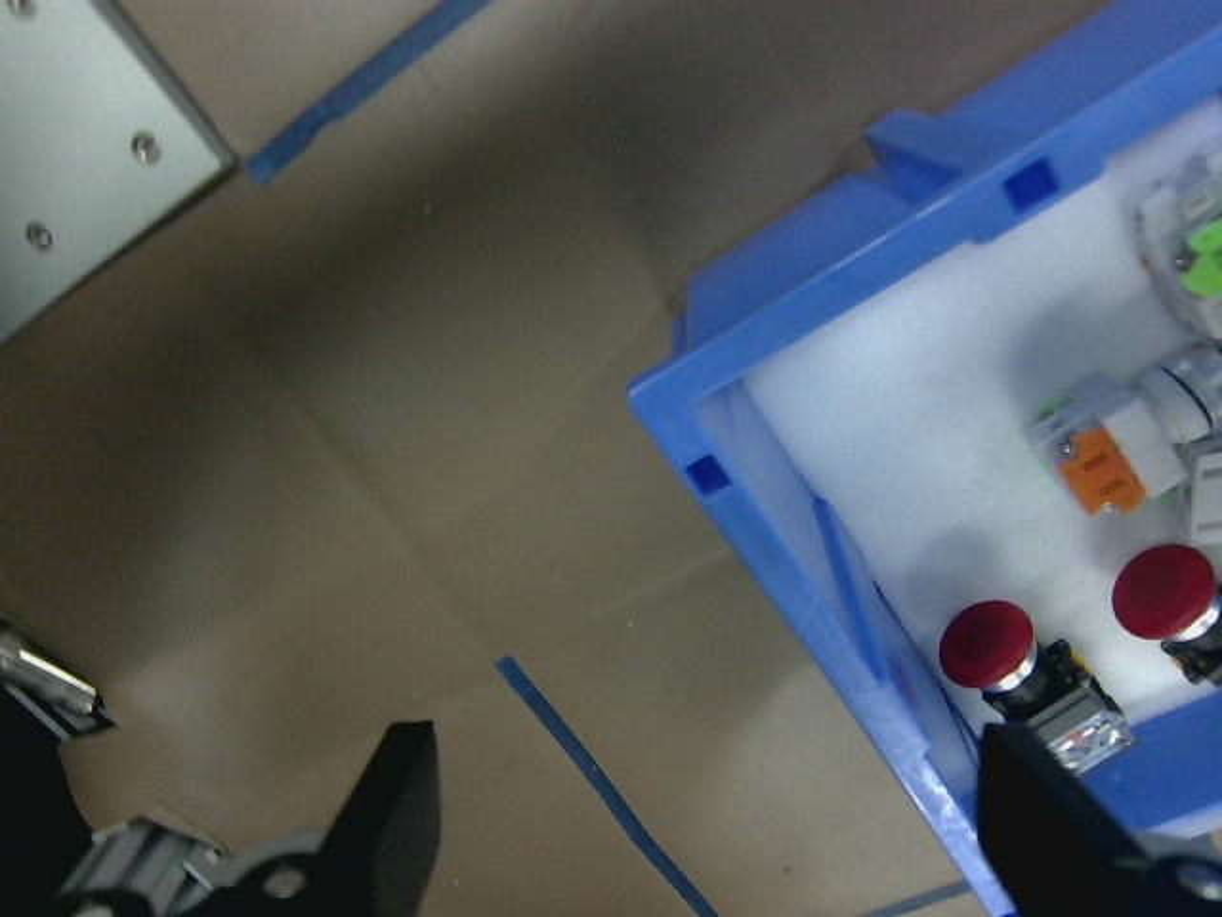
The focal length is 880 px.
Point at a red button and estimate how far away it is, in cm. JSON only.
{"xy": [990, 635], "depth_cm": 35.0}
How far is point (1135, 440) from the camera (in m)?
0.308
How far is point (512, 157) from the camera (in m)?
0.316
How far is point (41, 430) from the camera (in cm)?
38.3
